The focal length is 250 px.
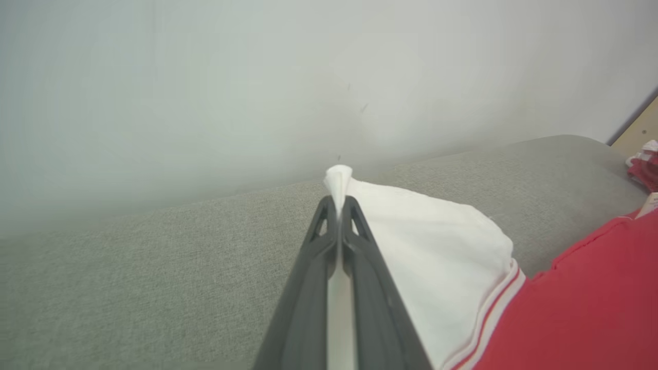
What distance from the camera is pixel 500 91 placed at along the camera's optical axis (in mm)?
526

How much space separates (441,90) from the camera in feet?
1.517

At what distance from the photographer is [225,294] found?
0.571ft

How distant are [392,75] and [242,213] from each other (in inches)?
12.77

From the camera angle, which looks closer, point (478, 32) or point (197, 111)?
point (197, 111)

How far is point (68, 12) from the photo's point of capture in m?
0.217

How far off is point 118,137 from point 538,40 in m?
0.742

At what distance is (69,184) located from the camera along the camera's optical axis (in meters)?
0.314

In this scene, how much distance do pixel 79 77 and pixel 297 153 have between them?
0.926 ft

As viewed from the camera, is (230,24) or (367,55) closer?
(230,24)

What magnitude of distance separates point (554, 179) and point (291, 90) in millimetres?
403

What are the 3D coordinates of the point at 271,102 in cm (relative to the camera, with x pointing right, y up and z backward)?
(-8.3, 13.2, -35.4)

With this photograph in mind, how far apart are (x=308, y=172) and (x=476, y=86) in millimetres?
375

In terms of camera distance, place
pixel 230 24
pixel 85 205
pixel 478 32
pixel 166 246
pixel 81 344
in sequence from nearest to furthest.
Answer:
1. pixel 81 344
2. pixel 166 246
3. pixel 230 24
4. pixel 85 205
5. pixel 478 32

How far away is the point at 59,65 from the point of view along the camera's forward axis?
0.238m

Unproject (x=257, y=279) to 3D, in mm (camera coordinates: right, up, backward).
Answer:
(-54, -63, -187)

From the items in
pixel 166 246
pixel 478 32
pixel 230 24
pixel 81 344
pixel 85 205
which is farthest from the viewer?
pixel 478 32

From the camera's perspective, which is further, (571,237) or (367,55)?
(367,55)

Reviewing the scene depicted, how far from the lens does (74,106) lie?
266 mm

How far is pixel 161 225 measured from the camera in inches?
8.57

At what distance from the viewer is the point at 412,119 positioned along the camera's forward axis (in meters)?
0.480

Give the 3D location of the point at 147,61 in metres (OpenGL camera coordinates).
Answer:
(-0.203, 0.149, -0.269)

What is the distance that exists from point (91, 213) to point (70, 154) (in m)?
0.098
